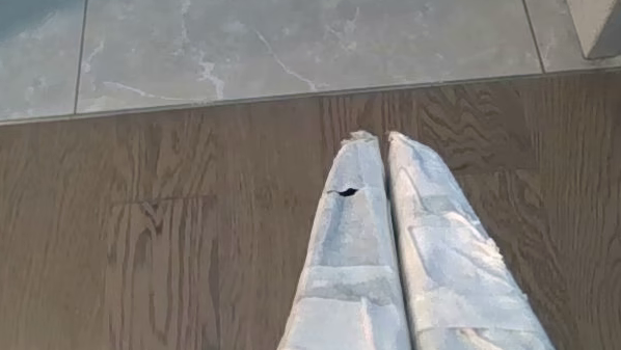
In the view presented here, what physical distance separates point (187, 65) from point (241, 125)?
121 mm

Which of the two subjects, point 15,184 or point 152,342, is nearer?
point 152,342

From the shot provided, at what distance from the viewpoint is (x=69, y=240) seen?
0.791m

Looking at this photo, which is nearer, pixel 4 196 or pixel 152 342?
pixel 152 342

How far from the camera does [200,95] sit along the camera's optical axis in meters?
0.881

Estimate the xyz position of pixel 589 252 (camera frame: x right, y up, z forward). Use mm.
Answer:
(316, -89, 759)

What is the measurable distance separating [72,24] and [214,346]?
1.655 ft

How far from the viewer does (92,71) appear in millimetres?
905

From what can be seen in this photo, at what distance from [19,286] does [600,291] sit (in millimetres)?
653

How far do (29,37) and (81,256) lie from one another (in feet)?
1.127

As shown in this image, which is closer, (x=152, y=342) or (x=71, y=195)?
(x=152, y=342)

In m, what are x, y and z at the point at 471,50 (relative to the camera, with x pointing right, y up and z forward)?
(0.214, 0.165, 0.899)

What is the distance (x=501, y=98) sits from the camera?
0.862m

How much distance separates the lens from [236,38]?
0.922 metres

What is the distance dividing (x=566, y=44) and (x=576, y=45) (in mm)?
13

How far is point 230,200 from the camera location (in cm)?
80.8

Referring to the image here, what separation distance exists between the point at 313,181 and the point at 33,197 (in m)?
0.338

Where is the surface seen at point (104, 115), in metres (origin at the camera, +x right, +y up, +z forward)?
(-0.265, 0.075, 0.871)

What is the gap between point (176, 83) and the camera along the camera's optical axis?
2.924ft

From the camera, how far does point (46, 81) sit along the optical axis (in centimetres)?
90.1

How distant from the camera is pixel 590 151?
82.1cm
